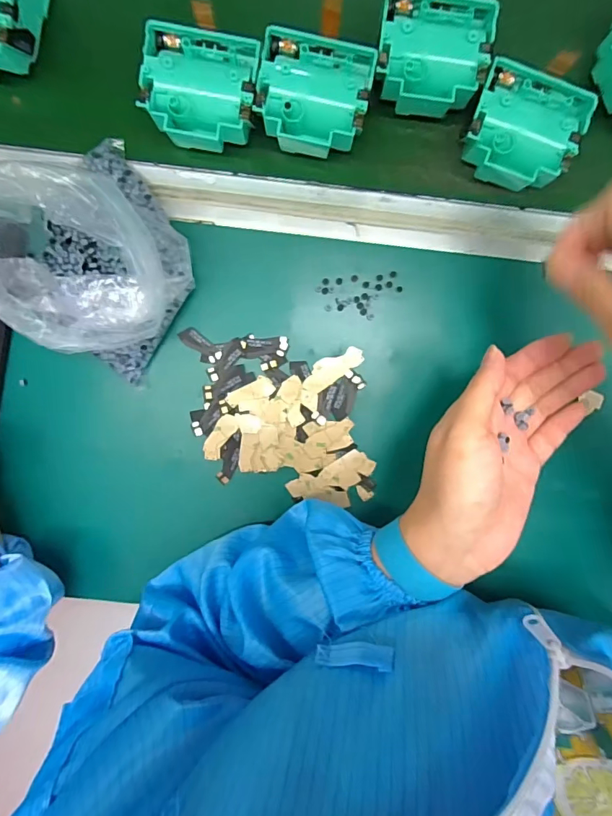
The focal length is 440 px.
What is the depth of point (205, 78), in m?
0.29
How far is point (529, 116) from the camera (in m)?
0.29
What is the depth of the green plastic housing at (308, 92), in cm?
30.7
